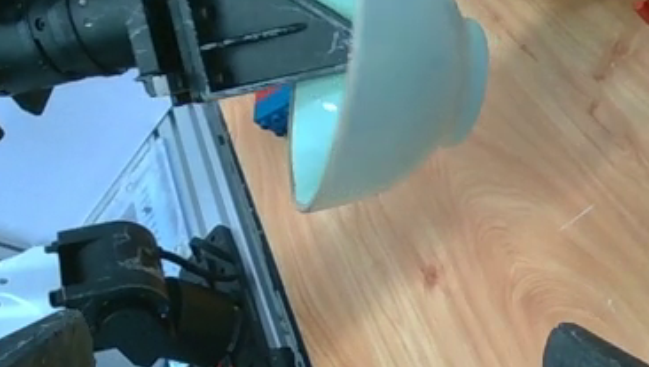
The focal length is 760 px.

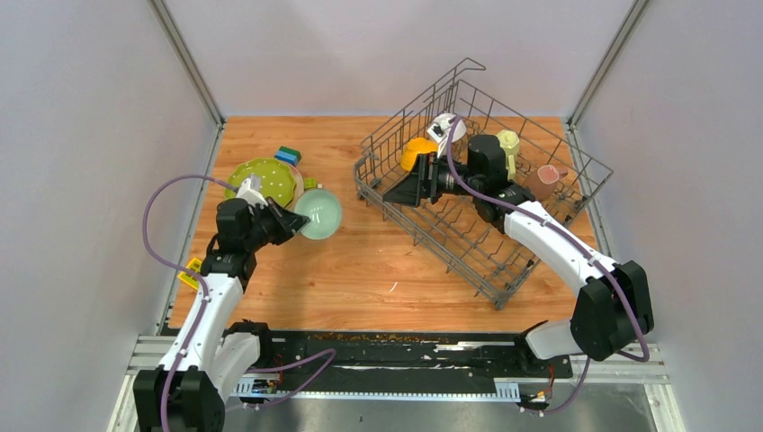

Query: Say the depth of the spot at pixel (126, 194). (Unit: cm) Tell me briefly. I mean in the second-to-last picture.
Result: Roughly 84.3 centimetres from the viewpoint.
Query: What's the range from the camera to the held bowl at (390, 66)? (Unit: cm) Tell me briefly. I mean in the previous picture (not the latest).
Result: Roughly 25.6 centimetres from the viewpoint.
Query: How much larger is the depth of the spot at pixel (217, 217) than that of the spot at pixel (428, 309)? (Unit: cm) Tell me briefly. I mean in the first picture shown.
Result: It's 22.0 centimetres farther away.
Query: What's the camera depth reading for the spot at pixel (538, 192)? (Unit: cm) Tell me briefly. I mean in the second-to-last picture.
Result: Close to 44.2 centimetres.
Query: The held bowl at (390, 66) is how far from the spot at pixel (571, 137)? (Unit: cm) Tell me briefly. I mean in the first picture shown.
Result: It comes to 21.9 centimetres.
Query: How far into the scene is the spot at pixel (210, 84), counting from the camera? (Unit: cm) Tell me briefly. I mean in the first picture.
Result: Somewhere near 35.0 centimetres.
